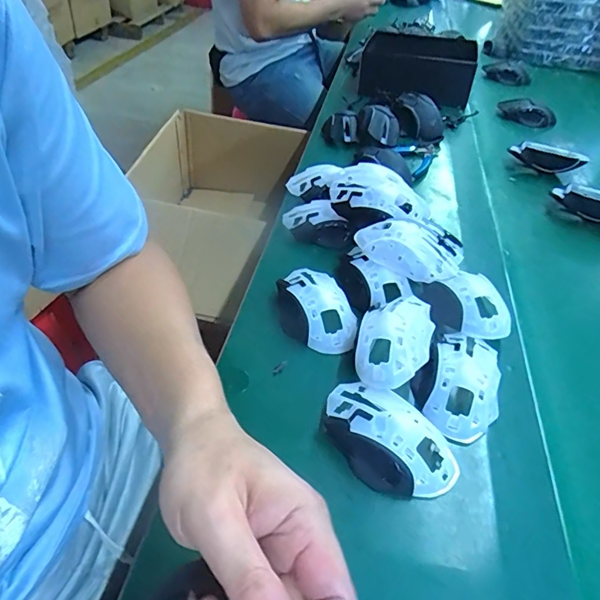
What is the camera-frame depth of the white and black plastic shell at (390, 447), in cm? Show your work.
Edges: (333, 389), (444, 494)
Real span parallel to the image plane ≈ 12.6 cm
Span in the image = sqrt((444 - 333)^2 + (494 - 389)^2) = 153 px
Focal length ≈ 450 px
Depth = focal length * real span / span in the image = 450 * 12.6 / 153 = 37.1 cm
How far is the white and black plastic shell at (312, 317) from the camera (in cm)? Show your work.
Edges: (318, 271), (318, 352)
Real span parallel to the image plane ≈ 8.6 cm
Span in the image = 352 - 271 = 81 px
Depth = focal length * real span / span in the image = 450 * 8.6 / 81 = 47.8 cm
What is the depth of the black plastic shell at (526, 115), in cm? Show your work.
Edges: (497, 103), (556, 121)
Real span parallel to the image plane ≈ 12.7 cm
Span in the image = sqrt((556 - 497)^2 + (121 - 103)^2) = 62 px
Depth = focal length * real span / span in the image = 450 * 12.7 / 62 = 92.2 cm
